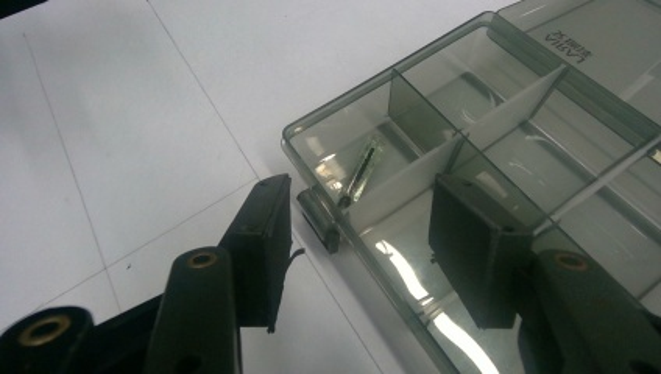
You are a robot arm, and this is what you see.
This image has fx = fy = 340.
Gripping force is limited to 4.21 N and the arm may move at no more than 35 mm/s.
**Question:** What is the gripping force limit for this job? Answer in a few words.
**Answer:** 4.21 N

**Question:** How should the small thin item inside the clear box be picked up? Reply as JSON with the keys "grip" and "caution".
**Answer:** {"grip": "pinch it lightly across its narrow sides", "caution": "keep the jaws clear of the compartment walls"}

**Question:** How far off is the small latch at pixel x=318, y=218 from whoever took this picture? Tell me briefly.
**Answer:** It's roughly 14.4 cm from the lens.

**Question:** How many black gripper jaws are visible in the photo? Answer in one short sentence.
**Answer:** There are two black gripper jaws.

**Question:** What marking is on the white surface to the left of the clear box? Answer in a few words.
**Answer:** Thin, straight grey lines

